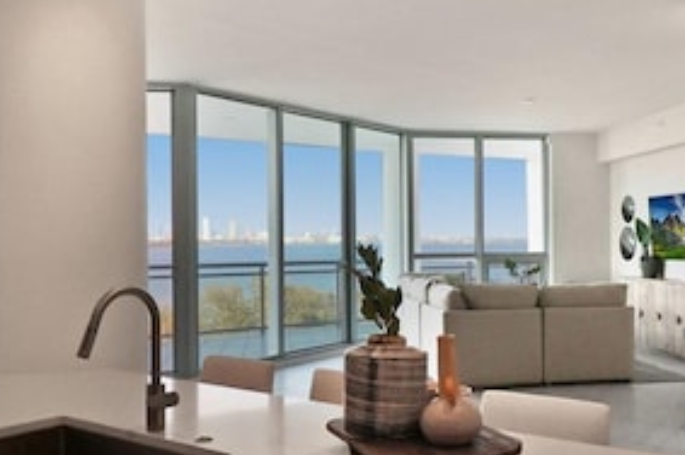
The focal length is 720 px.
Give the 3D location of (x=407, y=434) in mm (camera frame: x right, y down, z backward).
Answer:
(137, 426, -1447)

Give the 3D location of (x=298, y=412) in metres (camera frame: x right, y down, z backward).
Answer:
(-0.11, 0.50, -1.93)

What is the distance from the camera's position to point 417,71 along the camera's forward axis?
20.1ft

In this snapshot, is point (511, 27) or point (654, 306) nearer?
point (511, 27)

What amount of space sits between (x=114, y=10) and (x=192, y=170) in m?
3.52

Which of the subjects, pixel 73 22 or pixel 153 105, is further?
pixel 153 105

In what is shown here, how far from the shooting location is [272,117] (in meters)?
7.44

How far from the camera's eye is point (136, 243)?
3207mm

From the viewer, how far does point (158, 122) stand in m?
6.76

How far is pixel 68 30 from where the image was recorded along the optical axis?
121 inches

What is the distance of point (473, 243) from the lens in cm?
933

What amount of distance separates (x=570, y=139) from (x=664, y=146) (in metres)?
1.56

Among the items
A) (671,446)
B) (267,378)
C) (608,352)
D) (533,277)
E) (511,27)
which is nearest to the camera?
(267,378)

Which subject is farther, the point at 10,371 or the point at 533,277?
the point at 533,277

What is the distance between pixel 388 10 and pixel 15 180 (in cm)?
254

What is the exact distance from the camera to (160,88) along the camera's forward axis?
264 inches

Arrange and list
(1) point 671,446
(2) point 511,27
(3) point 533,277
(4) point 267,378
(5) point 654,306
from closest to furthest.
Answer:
1. (4) point 267,378
2. (1) point 671,446
3. (2) point 511,27
4. (5) point 654,306
5. (3) point 533,277

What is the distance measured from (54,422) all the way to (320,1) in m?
3.18

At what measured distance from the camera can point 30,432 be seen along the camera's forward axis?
6.32 ft

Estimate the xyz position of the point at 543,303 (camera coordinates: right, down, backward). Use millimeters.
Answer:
(1738, 660, -6024)

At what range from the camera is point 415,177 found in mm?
9139

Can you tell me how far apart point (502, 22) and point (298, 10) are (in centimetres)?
134

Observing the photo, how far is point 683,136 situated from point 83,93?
258 inches
